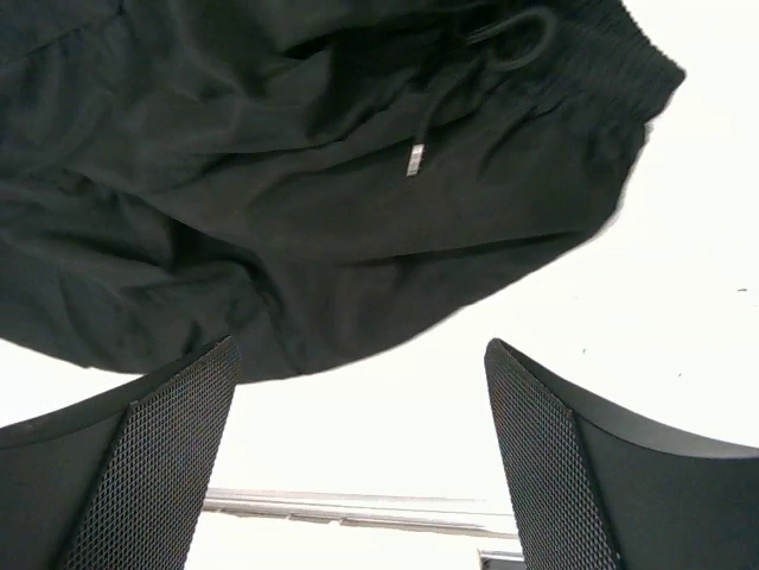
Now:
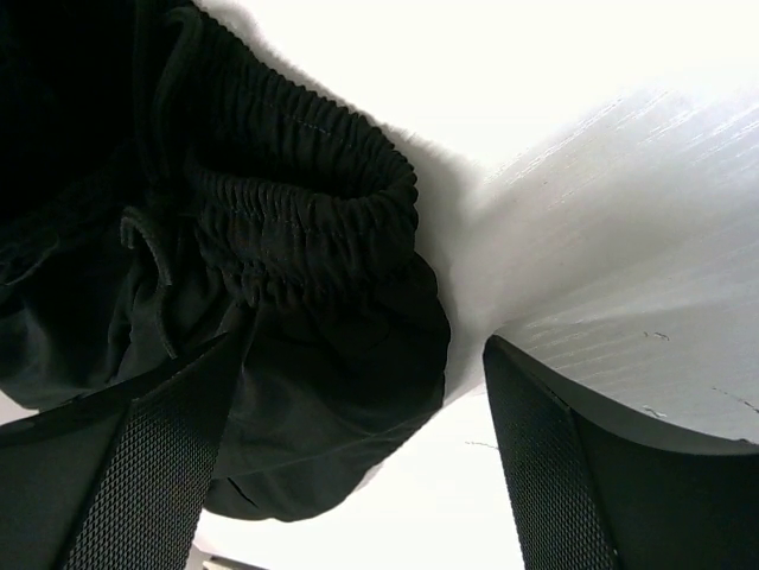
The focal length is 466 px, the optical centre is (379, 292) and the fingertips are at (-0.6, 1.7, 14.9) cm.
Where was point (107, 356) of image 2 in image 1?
[345, 122]
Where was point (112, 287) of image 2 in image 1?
[376, 79]
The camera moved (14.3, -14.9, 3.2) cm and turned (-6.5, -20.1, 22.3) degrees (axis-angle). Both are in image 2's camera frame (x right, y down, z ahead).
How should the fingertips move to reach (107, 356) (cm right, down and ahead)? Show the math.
Match in image 1: (345, 122)
Lens distortion: small
Without the rotation = (345, 122) rotated by (6.5, 20.1, -22.3) degrees = (432, 53)
Disparity in x = 432 - 107 = 325 px
Pixels from centre = 432 - 379 = 53 px
Depth = (focal length · move right - pixels from centre · move ahead) / disparity = (466 · 14.3 - 53 · 3.2) / 325 = (6663.8 - 169.6) / 325 = 6494.2 / 325 = 20.0 cm
Right of the camera = (x - centre x) · depth / focal length = (107 - 379) · 20.0 / 466 = -11.7 cm
Down from the camera = (y - centre y) · depth / focal length = (356 - 292) · 20.0 / 466 = 2.7 cm
From the fingertips = (right, down, depth) - fingertips = (-11.7, 2.7, 20.0) - (-0.6, 1.7, 14.9) = (-11.1, 1.0, 5.1) cm
Between the fingers? no
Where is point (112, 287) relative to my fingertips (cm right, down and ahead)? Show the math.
Match in image 1: (376, 79)
Lens distortion: small
Without the rotation = (376, 79) rotated by (6.5, 20.1, -22.3) degrees = (444, -9)
Disparity in x = 444 - 112 = 332 px
Pixels from centre = 444 - 379 = 65 px
Depth = (focal length · move right - pixels from centre · move ahead) / disparity = (466 · 14.3 - 65 · 3.2) / 332 = (6663.8 - 208) / 332 = 6455.8 / 332 = 19.4 cm
Right of the camera ≈ -11.3 cm
Down from the camera ≈ -0.2 cm
From the fingertips = (right, down, depth) - fingertips = (-11.3, -0.2, 19.4) - (-0.6, 1.7, 14.9) = (-10.7, -1.9, 4.5) cm
Between the fingers? no
